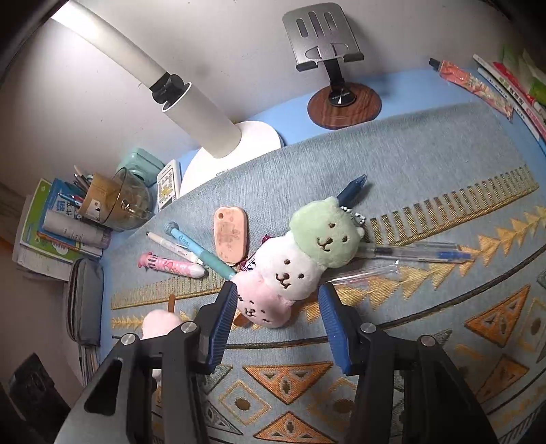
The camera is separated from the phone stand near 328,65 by 16.9 cm.
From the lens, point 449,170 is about 13.9 cm away.
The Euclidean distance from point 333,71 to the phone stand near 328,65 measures 1.2 cm.
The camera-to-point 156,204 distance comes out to 30.7 cm.
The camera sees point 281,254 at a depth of 13.8 cm.
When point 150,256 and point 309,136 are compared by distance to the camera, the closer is point 309,136.
